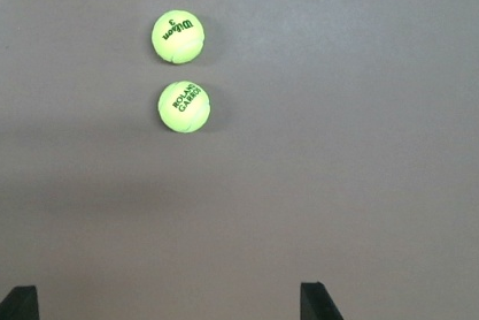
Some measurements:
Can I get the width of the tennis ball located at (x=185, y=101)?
66 millimeters wide.

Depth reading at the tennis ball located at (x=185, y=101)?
The depth is 571 millimeters.

